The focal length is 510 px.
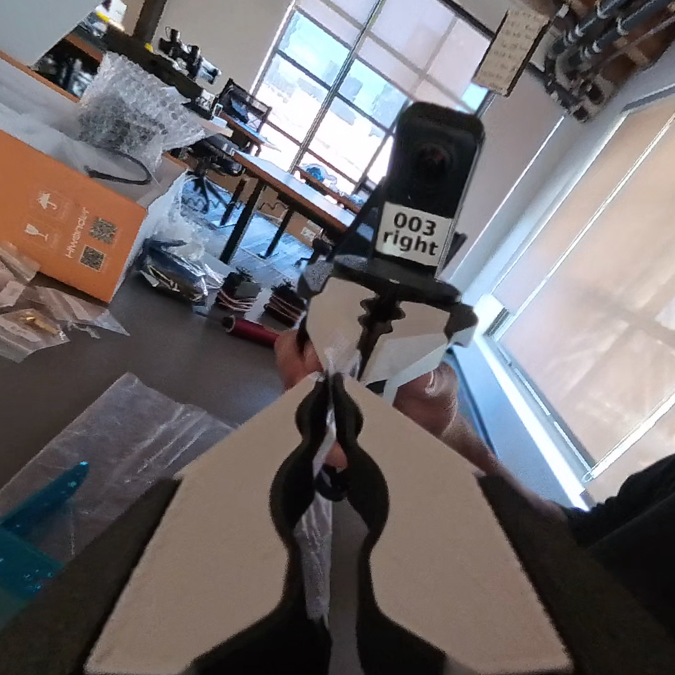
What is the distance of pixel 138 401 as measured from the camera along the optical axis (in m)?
0.347

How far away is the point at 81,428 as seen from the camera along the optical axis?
292 millimetres

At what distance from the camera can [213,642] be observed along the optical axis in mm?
60

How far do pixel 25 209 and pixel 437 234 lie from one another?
0.310m

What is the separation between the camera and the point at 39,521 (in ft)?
0.724

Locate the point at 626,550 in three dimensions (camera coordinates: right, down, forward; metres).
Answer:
(0.181, 0.136, 0.301)

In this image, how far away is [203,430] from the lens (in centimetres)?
36.0

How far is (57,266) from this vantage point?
425 millimetres

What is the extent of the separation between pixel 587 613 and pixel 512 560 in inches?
0.48

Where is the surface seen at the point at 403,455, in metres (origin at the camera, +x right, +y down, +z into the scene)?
(0.013, 0.024, 0.098)

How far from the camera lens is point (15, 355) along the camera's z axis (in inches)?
12.38

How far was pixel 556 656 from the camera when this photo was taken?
0.193ft

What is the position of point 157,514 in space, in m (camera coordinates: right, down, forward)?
(-0.031, 0.031, 0.082)

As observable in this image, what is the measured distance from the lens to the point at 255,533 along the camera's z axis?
0.256 ft
